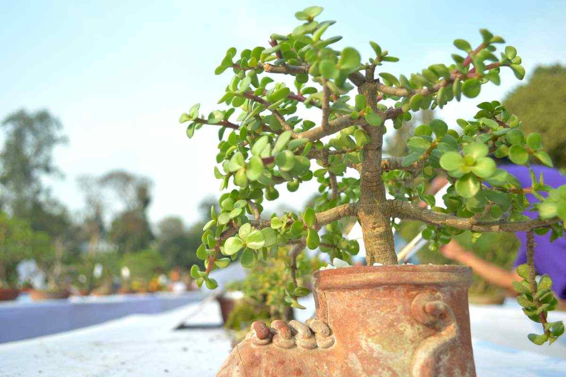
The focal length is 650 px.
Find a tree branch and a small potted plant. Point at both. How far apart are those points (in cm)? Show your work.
Tree branch: at (463, 222), depth ≈ 58.4 cm
Small potted plant: at (263, 292), depth ≈ 129.8 cm
Gap in the image plane ≈ 27.1 cm
Depth gap = 129.8 − 58.4 = 71.4 cm
Distance = √(gap in the image plane² + depth gap²) = √(27.1² + 71.4²) = 76.4 cm
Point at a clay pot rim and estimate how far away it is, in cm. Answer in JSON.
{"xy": [393, 275], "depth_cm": 53.5}
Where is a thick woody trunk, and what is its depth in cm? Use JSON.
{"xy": [374, 197], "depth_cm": 61.6}
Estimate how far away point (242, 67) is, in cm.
57.4
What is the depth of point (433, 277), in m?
0.536
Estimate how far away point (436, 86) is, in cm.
52.2
